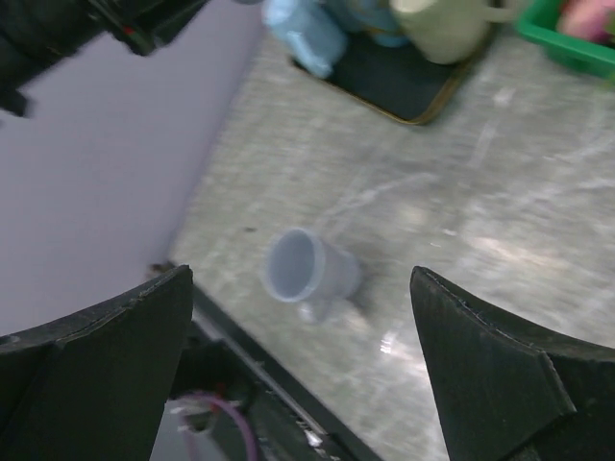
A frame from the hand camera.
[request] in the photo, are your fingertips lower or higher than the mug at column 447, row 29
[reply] Lower.
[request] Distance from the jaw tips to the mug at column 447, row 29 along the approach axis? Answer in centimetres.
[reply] 35.1 centimetres.
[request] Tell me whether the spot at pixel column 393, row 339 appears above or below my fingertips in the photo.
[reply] Below.
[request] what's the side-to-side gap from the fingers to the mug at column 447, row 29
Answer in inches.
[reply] 5.8 inches right.
